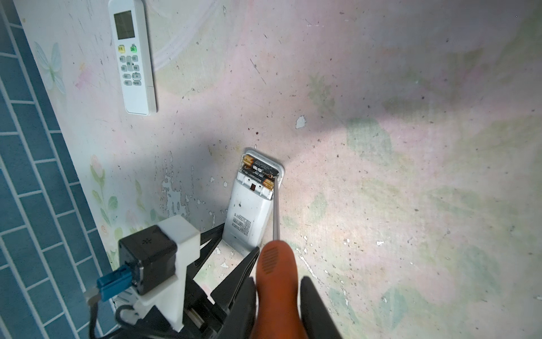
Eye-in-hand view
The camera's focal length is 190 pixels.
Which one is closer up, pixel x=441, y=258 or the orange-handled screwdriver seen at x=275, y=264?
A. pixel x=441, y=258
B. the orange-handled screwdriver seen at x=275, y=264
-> B.
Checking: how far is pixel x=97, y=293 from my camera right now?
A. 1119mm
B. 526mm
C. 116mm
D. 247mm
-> C.
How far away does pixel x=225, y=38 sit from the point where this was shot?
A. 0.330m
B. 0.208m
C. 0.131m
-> B.
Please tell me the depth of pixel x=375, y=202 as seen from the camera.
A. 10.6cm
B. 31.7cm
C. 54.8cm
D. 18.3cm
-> D.
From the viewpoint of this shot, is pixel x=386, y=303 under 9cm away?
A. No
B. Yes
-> A.
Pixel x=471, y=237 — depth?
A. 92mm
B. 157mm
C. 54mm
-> B.
